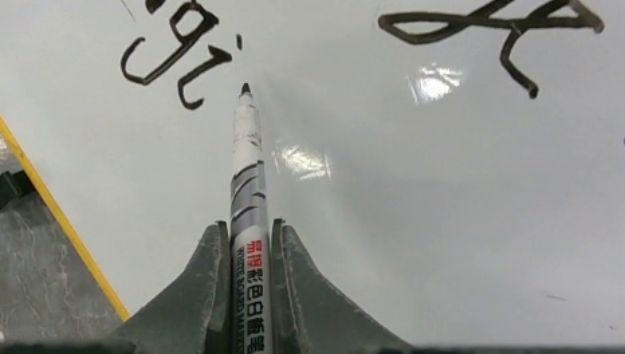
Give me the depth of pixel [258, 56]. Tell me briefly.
0.198 m, roughly.

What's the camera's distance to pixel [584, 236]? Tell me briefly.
About 0.169 m from the camera.

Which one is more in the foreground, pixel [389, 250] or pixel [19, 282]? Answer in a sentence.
Pixel [389, 250] is closest.

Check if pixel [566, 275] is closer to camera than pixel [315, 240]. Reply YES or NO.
YES

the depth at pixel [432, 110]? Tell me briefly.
0.177 m or so.

